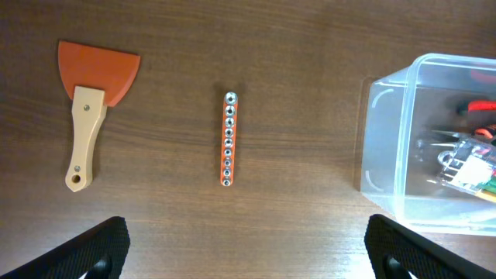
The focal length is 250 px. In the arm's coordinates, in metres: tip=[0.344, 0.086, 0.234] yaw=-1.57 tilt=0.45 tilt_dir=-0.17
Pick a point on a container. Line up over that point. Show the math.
Container: pixel (463, 73)
Spot straight below the gripper: (233, 163)
Offset right in the picture ≈ 0.271 m
Offset up in the picture ≈ 0.112 m
Picture right, in the arm's axes = (cos(yaw), sin(yaw)) = (cos(-1.57), sin(-1.57)) = (0.001, -1.000)
Picture up, in the arm's axes = (-sin(yaw), cos(yaw)) = (1.000, 0.001)
Move = offset right × picture right + offset up × picture up = 0.271 × (0.001, -1.000) + 0.112 × (1.000, 0.001) = (0.112, -0.271) m
New position = tip + move = (0.344, 0.086) + (0.112, -0.271) = (0.456, -0.185) m
Distance to move = √(0.112² + (-0.271)²) = 0.293 m
Already lined up (within 0.02 m)? 0.293 ≥ 0.02, so no
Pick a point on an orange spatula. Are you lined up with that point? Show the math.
Orange spatula: pixel (98, 70)
Spot straight below the gripper: (233, 163)
Offset right in the picture ≈ -0.168 m
Offset up in the picture ≈ 0.117 m
Picture right, in the arm's axes = (cos(yaw), sin(yaw)) = (cos(-1.57), sin(-1.57)) = (0.001, -1.000)
Picture up, in the arm's axes = (-sin(yaw), cos(yaw)) = (1.000, 0.001)
Move = offset right × picture right + offset up × picture up = -0.168 × (0.001, -1.000) + 0.117 × (1.000, 0.001) = (0.117, 0.168) m
New position = tip + move = (0.344, 0.086) + (0.117, 0.168) = (0.461, 0.254) m
Distance to move = √(0.117² + 0.168²) = 0.205 m
Lined up (within 0.02 m)? 0.205 ≥ 0.02, so no
